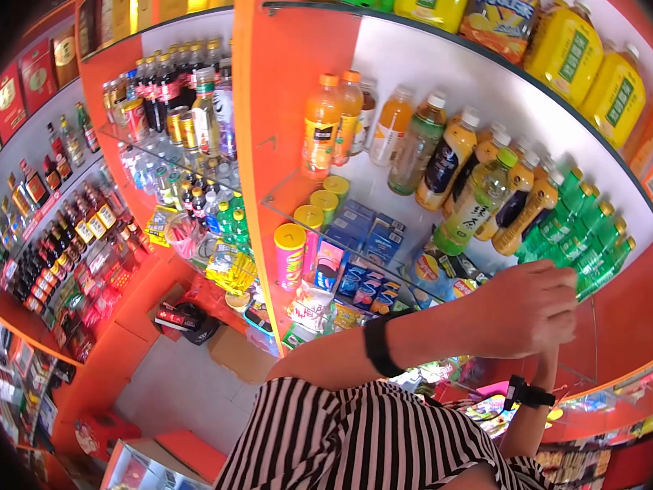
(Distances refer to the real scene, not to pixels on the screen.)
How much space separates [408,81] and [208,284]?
1627mm

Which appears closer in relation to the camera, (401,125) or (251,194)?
(251,194)

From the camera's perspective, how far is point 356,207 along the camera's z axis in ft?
2.319

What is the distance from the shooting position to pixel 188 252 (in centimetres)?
105.8

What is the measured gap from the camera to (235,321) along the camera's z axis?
61.86 inches

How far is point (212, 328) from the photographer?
1.657 metres

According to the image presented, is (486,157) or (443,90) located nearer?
(486,157)

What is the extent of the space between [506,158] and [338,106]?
0.924 ft

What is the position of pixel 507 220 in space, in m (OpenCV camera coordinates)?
(0.356, -0.050, 0.400)

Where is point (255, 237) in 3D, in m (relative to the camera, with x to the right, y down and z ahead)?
(-0.149, -0.015, 0.511)

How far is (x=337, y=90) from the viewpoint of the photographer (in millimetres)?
367

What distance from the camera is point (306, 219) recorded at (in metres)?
0.576

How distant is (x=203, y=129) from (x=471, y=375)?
117.2 centimetres

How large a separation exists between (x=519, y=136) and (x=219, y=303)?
65.40 inches

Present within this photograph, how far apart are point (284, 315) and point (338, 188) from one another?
0.615m

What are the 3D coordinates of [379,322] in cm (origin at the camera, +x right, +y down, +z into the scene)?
(5.3, 7.8, 24.1)

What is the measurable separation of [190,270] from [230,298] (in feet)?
1.608

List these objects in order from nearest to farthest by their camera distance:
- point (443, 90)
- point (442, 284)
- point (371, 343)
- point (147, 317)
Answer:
point (371, 343)
point (443, 90)
point (442, 284)
point (147, 317)

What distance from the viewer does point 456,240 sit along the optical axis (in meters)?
0.388

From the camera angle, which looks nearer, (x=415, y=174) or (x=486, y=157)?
(x=486, y=157)

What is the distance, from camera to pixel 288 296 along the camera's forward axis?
979 millimetres

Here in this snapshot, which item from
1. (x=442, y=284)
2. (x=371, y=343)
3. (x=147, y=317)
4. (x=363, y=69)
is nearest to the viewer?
(x=371, y=343)

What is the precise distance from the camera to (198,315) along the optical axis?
58.68 inches
